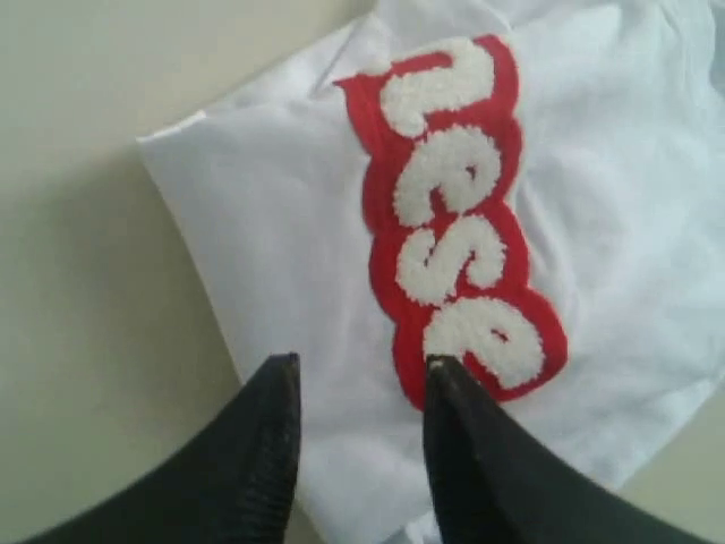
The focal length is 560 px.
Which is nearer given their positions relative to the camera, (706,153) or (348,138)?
(348,138)

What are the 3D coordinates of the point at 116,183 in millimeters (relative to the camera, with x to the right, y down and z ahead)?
(-94, -25, 216)

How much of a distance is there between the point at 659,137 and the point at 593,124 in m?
0.045

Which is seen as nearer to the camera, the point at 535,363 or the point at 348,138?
the point at 348,138

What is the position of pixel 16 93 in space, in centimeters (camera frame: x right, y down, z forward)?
(-12.7, -5.6, 20.8)

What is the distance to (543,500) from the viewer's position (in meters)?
0.067

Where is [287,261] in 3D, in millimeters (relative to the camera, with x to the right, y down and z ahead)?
(-26, 5, 199)

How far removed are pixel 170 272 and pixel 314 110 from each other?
8.8cm

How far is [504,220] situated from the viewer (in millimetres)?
225

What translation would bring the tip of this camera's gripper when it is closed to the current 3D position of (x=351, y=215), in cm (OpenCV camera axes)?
(-0.5, -4.3, 7.8)

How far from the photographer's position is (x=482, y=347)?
0.711 ft

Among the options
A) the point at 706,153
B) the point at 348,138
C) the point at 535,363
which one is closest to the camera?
the point at 348,138

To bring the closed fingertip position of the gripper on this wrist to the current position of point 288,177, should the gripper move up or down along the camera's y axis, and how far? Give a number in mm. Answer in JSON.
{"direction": "up", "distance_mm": 56}

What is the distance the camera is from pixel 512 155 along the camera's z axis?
213 millimetres

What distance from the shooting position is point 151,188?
21.9cm

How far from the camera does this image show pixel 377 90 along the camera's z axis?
0.189 m

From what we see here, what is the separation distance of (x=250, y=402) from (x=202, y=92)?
16.3 cm

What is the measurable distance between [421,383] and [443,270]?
45mm

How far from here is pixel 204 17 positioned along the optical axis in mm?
225

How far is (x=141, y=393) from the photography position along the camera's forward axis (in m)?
0.216

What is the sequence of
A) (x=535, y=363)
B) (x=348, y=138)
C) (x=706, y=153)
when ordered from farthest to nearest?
1. (x=706, y=153)
2. (x=535, y=363)
3. (x=348, y=138)

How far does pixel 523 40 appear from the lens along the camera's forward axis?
0.698ft

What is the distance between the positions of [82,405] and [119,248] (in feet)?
0.196

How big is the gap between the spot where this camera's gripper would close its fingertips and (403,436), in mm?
114

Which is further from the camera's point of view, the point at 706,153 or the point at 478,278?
the point at 706,153

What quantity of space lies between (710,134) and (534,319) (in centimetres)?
13.9

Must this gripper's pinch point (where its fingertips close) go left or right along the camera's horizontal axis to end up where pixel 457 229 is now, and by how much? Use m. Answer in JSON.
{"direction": "right", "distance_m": 0.036}
